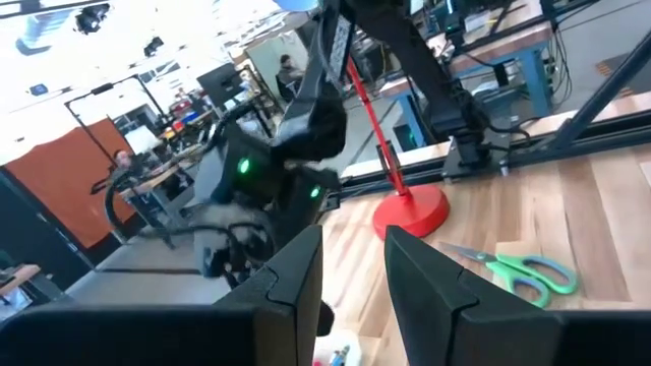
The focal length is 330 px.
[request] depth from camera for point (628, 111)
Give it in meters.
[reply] 0.587 meters
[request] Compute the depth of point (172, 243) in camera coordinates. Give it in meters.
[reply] 3.764 meters
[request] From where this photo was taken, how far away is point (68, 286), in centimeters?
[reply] 359.8 centimeters
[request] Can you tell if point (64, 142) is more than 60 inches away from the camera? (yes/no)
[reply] yes
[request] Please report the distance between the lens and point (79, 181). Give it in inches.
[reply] 140.0 inches
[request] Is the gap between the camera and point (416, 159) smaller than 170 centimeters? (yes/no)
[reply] yes
